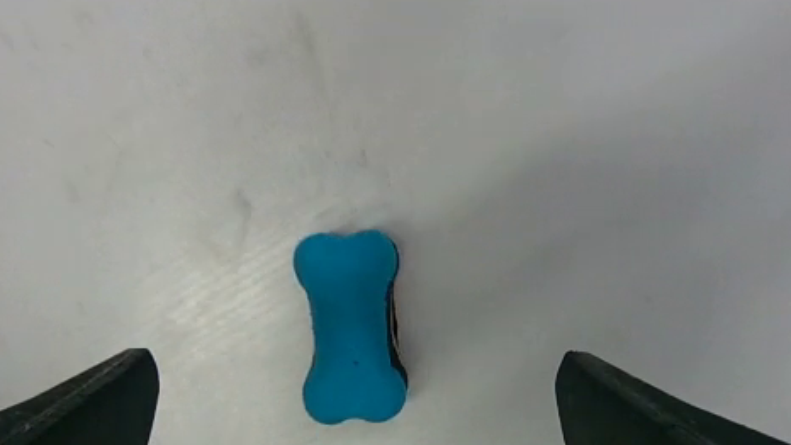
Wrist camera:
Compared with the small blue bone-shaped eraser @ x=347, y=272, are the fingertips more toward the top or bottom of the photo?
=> Bottom.
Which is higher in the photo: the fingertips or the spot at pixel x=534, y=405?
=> The fingertips.
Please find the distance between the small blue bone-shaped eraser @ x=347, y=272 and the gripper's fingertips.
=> About 91 millimeters.
